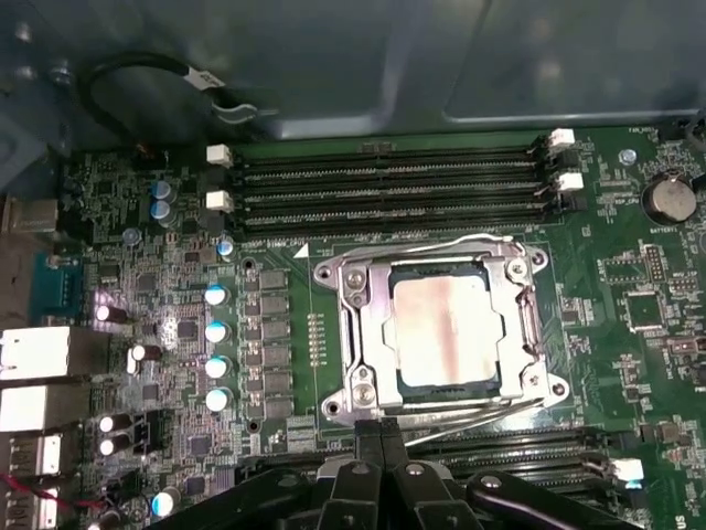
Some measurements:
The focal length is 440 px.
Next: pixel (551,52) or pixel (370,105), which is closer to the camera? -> pixel (551,52)
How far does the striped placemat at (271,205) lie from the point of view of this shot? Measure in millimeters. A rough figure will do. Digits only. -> Can't see any striped placemat
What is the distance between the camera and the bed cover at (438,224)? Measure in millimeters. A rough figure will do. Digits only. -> Not found
